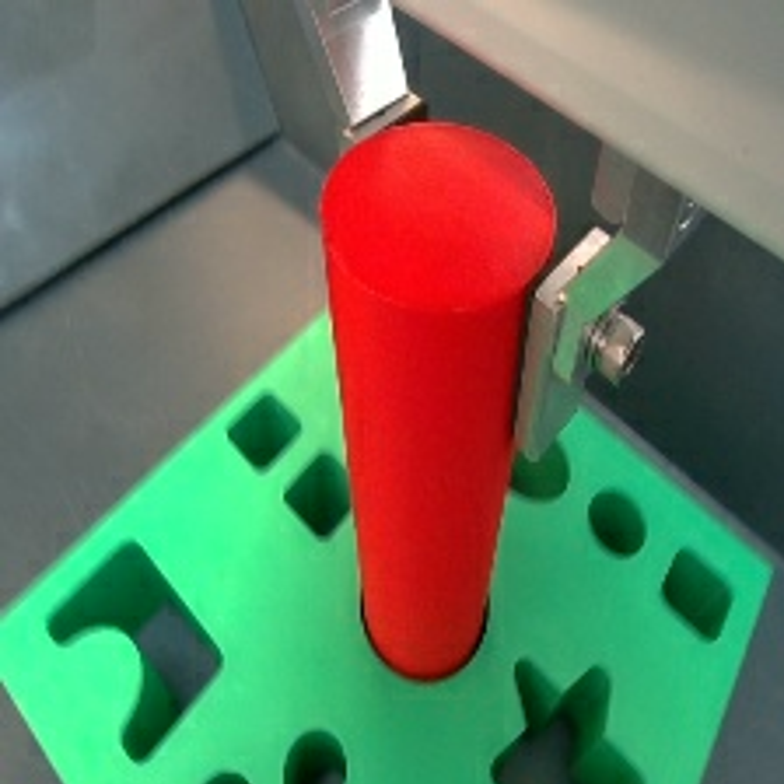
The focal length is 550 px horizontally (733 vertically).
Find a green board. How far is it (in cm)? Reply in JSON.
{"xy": [215, 775], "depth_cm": 18.7}
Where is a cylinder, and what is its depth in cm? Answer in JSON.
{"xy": [435, 239], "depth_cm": 10.6}
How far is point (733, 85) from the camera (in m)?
0.06
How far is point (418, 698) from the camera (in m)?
0.20
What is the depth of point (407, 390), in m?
0.11
